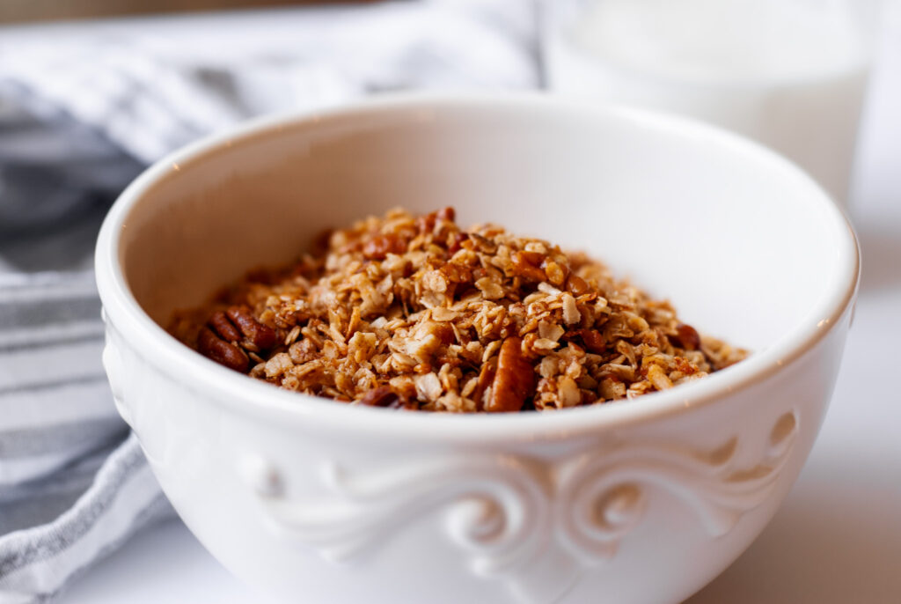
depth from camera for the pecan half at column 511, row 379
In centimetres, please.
Around 29.0 cm.
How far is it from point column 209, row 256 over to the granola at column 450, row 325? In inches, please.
Around 3.3 in.
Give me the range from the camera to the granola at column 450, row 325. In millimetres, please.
Around 306 mm.
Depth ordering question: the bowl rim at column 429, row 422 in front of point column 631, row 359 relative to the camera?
Yep.
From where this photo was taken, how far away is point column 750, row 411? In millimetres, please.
Around 259 mm.
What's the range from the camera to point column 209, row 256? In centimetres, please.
Around 36.1 cm.
